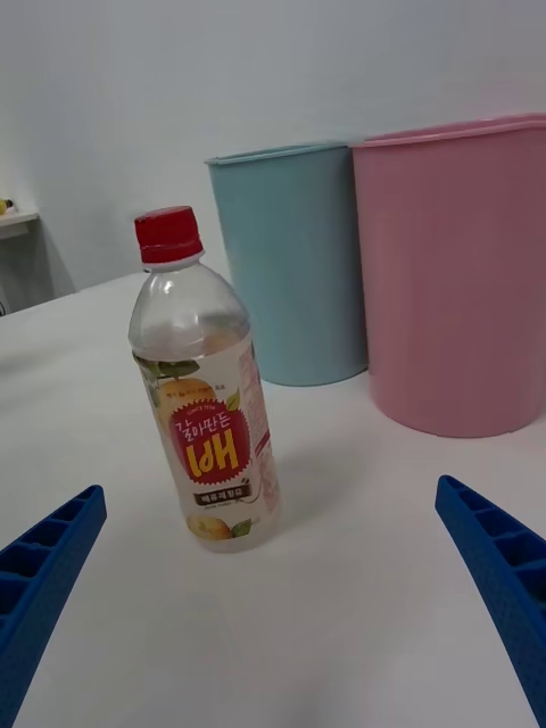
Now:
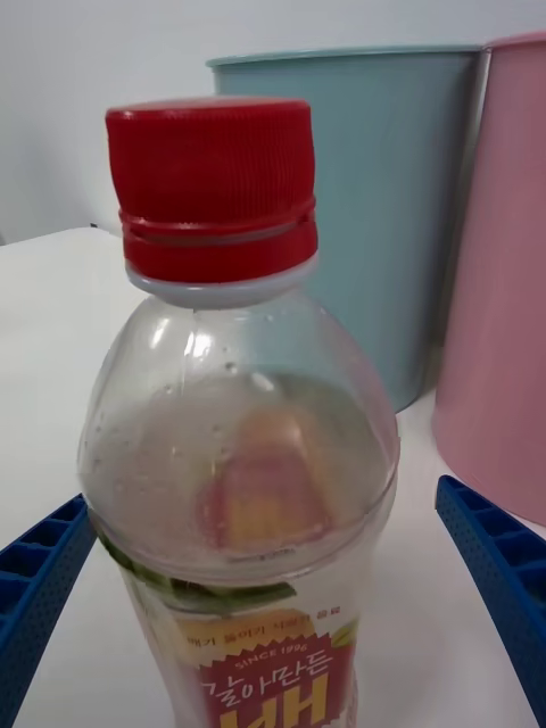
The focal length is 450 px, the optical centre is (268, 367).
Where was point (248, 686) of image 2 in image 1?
[195, 428]
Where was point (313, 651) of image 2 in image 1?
[219, 411]
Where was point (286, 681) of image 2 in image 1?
[211, 429]
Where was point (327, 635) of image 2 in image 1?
[223, 401]
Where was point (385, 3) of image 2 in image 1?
[328, 110]
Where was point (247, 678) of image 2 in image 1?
[193, 422]
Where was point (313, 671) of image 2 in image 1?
[223, 425]
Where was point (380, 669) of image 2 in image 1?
[301, 500]
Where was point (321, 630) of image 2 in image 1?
[219, 398]
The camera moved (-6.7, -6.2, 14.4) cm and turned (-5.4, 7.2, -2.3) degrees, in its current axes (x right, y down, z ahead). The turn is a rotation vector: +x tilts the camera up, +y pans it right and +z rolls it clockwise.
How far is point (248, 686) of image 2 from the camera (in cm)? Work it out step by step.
In image 1: (195, 428)
Lens distortion: too large to triangulate
Depth by eye ≈ 9.8 cm
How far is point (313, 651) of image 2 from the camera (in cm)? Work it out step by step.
In image 1: (219, 411)
Lens distortion: small
With the camera's turn undone = (219, 411) rotated by (5.4, -7.2, 2.3) degrees = (160, 366)
Parallax in y = 366 − 651 = -285 px
Pixels from centre = 366 − 367 = -1 px
Depth = (focal length × move down − pixels from centre × move ahead) ÷ parallax = (450 × (-6.2) − (-1) × 14.4) ÷ (-285) = (-2790 − (-14.4)) ÷ (-285) = -2775.6 ÷ (-285) = 9.7 cm
